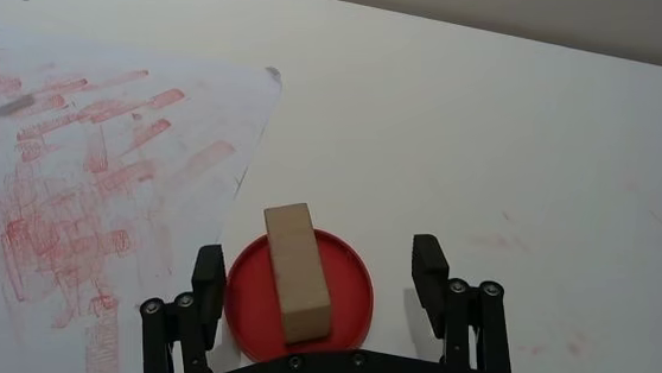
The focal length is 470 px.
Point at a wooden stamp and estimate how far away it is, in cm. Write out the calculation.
Pixel: (297, 270)
Edge pixels: (288, 205), (310, 340)
Span in the image = sqrt((310 - 288)^2 + (340 - 205)^2) = 137 px
True span ≈ 5.3 cm
Depth = focal length * true span / span in the image = 470 * 5.3 / 137 = 18.2 cm
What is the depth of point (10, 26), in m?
0.338
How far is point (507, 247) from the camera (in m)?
0.230
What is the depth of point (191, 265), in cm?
21.6
